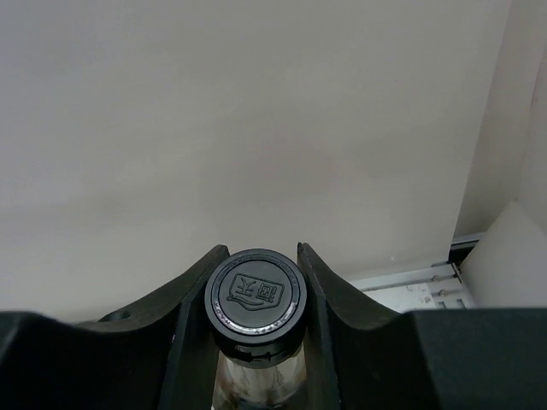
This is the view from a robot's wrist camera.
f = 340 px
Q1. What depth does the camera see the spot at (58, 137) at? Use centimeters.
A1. 40.1 cm

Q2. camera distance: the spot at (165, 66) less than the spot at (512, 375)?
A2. no

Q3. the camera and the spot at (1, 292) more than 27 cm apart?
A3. yes

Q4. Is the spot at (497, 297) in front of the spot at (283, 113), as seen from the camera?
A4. no

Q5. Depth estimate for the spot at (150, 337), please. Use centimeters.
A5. 5.9 cm

